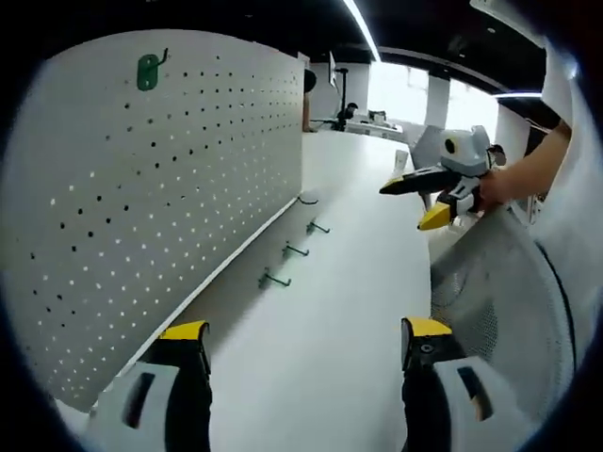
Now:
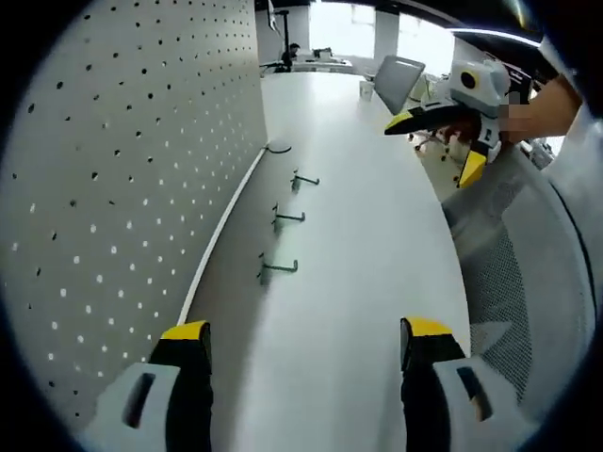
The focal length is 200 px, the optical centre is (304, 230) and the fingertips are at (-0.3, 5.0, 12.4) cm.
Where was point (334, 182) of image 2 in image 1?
[342, 233]
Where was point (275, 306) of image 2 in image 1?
[263, 308]
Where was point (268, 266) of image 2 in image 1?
[269, 277]
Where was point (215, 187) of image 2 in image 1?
[241, 221]
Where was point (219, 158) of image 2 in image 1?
[248, 190]
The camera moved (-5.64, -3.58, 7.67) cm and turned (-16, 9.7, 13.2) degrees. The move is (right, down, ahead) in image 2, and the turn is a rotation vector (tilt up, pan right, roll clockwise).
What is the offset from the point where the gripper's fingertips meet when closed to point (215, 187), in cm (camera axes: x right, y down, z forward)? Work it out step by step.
In image 1: (241, 221)
Lens distortion: too large to triangulate
Estimated depth ≈ 24.5 cm
Right of the camera ≈ -11.9 cm
Down from the camera ≈ -5.7 cm
From the fingertips = (right, down, depth) - fingertips = (-11.9, -5.7, 24.5) - (-0.3, 5.0, 12.4) = (-11.6, -10.7, 12.1) cm
Between the fingers? no
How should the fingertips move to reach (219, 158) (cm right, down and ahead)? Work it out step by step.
In image 1: (248, 190)
Lens distortion: too large to triangulate
Estimated depth ≈ 24.1 cm
Right of the camera ≈ -11.6 cm
Down from the camera ≈ -9.7 cm
From the fingertips = (right, down, depth) - fingertips = (-11.6, -9.7, 24.1) - (-0.3, 5.0, 12.4) = (-11.3, -14.7, 11.7) cm
Between the fingers? no
